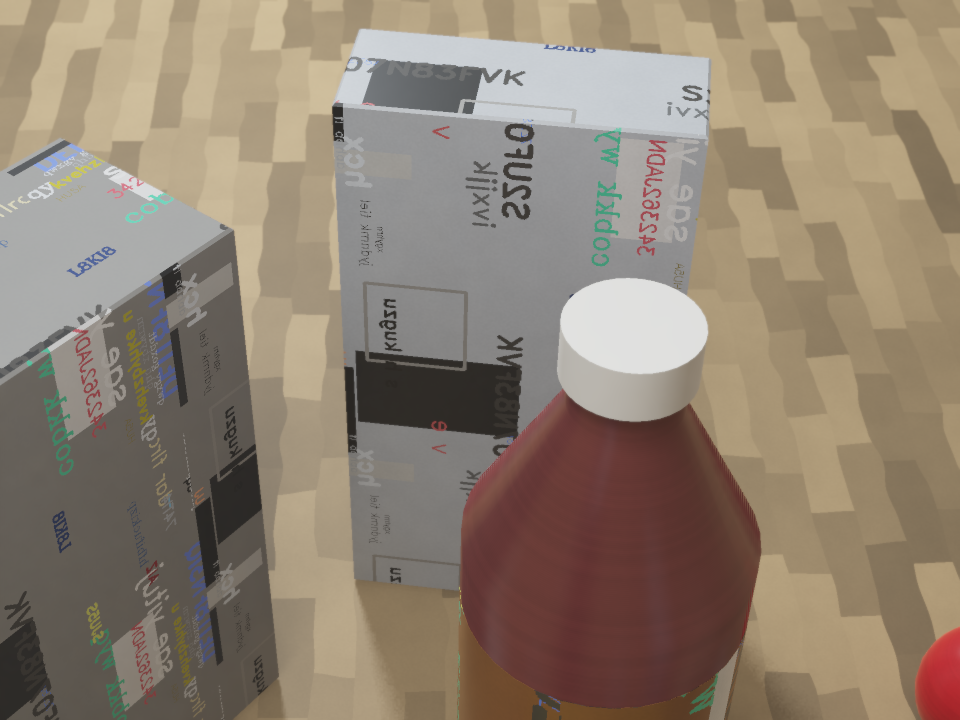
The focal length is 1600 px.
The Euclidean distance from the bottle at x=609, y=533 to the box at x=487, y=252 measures 12.7 centimeters.
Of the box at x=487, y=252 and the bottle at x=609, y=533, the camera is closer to the bottle.
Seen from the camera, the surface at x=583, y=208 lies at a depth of 42.7 centimeters.
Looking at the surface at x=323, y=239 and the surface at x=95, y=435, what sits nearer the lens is the surface at x=95, y=435.
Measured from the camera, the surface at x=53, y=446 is 37.1 centimeters away.
